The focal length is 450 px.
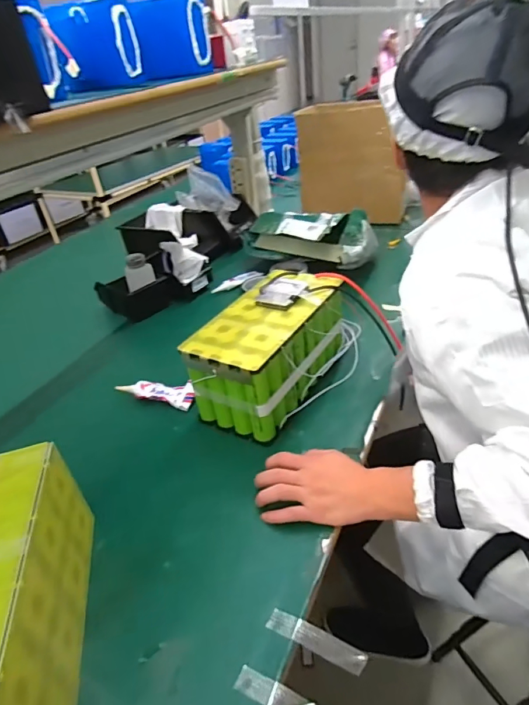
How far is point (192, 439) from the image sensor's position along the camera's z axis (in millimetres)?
698

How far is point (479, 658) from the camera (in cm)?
95.7

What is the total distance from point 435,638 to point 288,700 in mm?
791

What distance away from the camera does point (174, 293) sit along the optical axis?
1.060 m

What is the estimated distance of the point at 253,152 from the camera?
1.299 meters

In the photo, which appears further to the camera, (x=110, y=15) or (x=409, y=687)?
(x=409, y=687)

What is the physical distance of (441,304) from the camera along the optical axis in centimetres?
47.4

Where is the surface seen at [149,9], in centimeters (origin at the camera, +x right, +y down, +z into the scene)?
(-21.6, -64.7, 83.9)

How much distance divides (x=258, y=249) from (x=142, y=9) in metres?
0.540

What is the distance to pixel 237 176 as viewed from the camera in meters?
1.296

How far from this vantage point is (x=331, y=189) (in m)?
1.305

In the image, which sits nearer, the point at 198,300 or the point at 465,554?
the point at 465,554

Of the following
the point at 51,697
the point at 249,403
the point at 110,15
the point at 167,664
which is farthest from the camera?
the point at 110,15

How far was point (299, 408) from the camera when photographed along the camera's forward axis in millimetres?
708

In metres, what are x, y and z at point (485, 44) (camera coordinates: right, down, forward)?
(0.235, -0.329, 0.474)

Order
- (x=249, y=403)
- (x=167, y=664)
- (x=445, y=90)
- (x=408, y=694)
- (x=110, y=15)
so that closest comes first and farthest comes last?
(x=167, y=664) → (x=445, y=90) → (x=249, y=403) → (x=110, y=15) → (x=408, y=694)

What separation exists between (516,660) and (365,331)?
2.503ft

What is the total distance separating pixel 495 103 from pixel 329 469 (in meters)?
0.457

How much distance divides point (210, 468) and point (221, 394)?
0.114 meters

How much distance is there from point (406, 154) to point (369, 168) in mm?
720

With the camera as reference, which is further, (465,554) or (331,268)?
(331,268)

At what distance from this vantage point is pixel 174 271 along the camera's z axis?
1.130 metres

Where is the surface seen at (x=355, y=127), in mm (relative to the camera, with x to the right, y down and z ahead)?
(248, -610, 1207)
